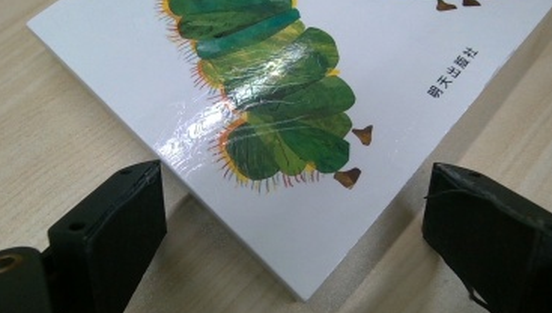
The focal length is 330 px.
<question>Could you check if the surface at 21,107 is closer to the camera than 200 millimetres? (Y/N)</question>
<answer>Y</answer>
<question>Please estimate how far the surface at 277,21 lies from the surface at 163,300. [mm] Leave out the unit.</question>
<answer>96</answer>
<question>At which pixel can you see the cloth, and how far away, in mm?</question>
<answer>no cloth in view</answer>
<question>Locate the book and estimate the distance from the camera (mm).</question>
<answer>369,97, 94 millimetres</answer>
